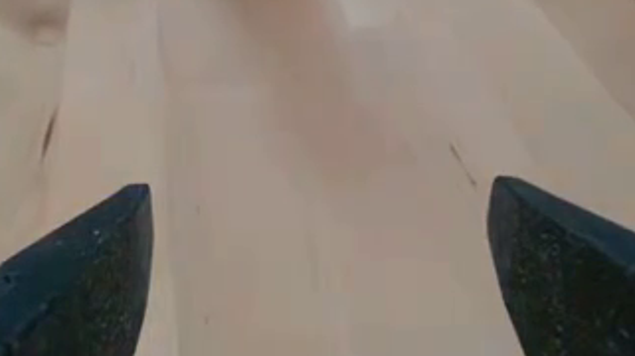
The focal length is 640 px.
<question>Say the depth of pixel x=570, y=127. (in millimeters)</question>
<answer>263</answer>
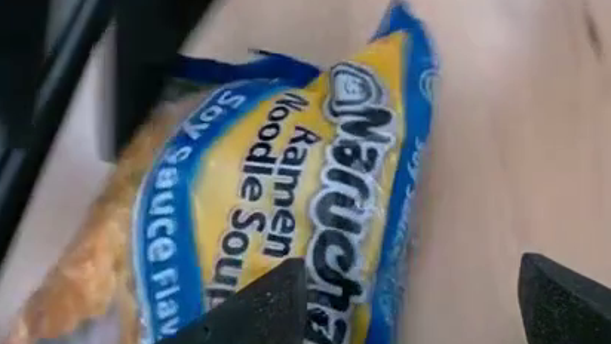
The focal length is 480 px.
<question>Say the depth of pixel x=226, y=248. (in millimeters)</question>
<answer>118</answer>
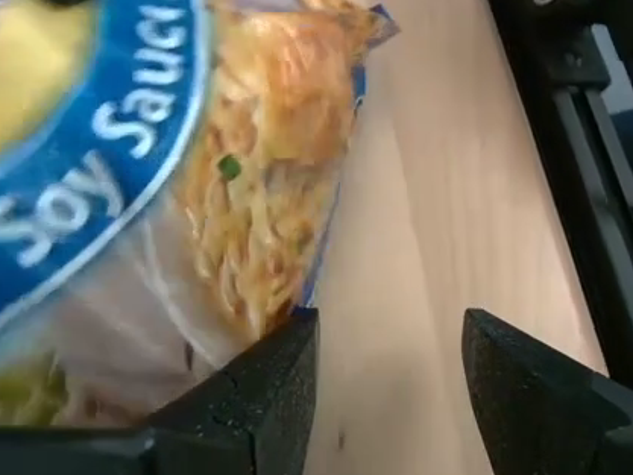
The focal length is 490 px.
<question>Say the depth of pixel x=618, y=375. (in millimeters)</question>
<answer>131</answer>
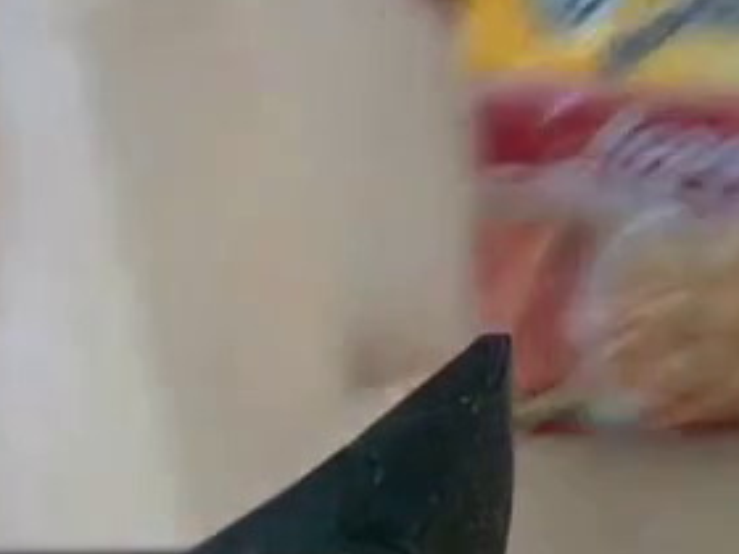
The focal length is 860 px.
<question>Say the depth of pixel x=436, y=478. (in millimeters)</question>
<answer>69</answer>
